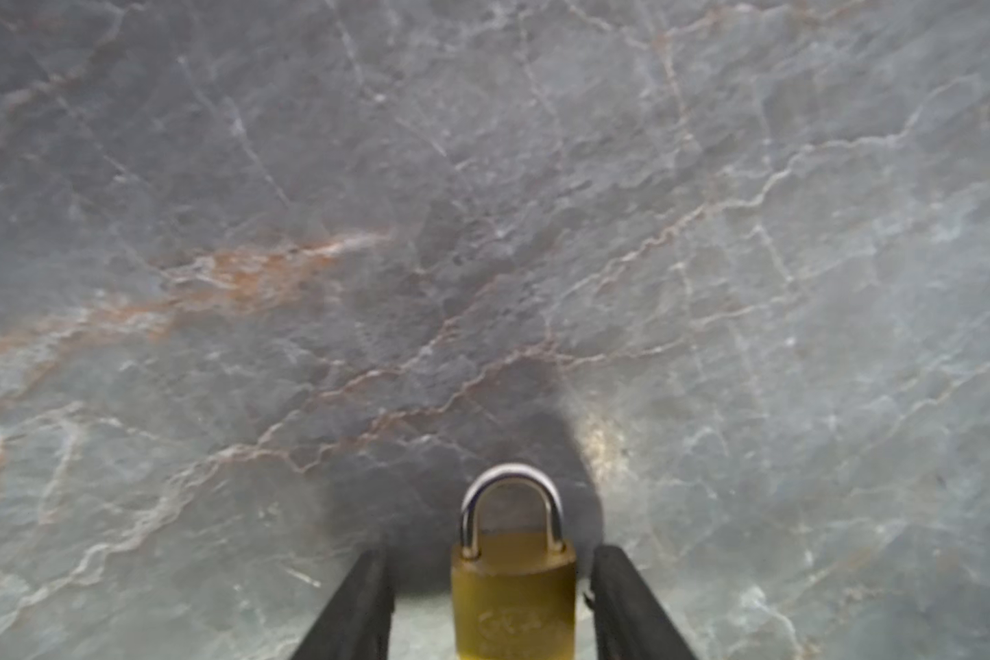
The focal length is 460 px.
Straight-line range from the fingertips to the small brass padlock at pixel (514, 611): 0.9 centimetres.
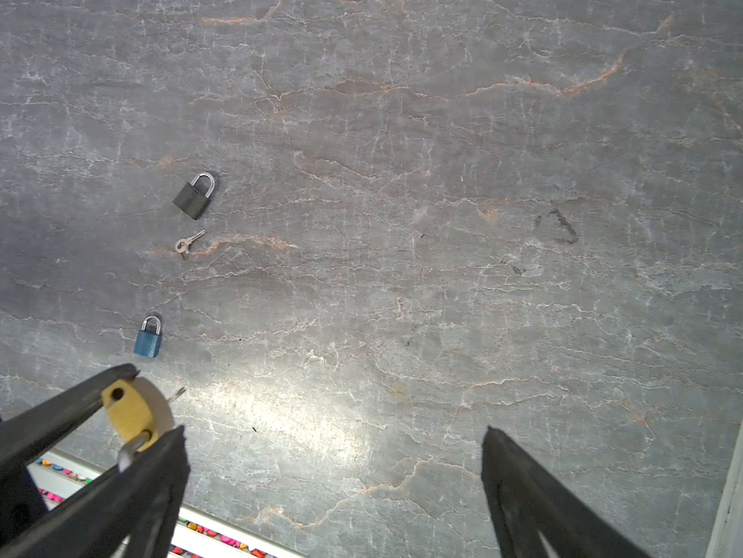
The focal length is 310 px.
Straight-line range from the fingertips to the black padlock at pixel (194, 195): 33.7 centimetres.
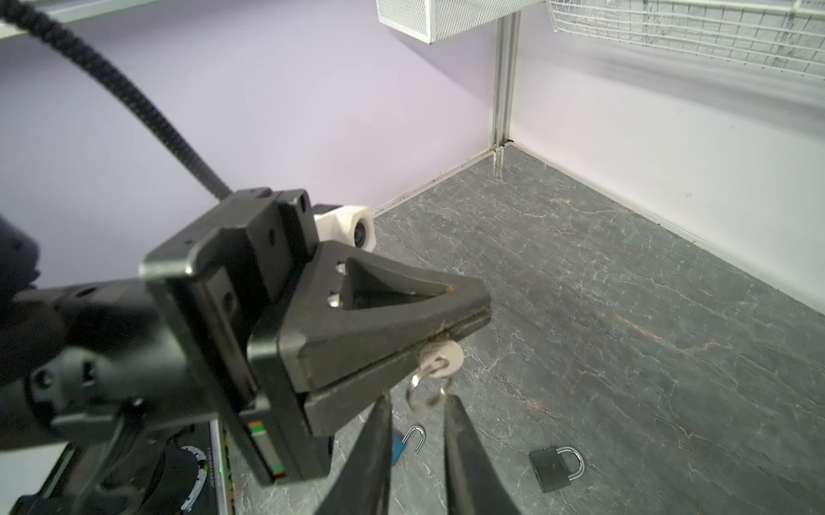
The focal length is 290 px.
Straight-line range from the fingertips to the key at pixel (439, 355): 2.0 centimetres.
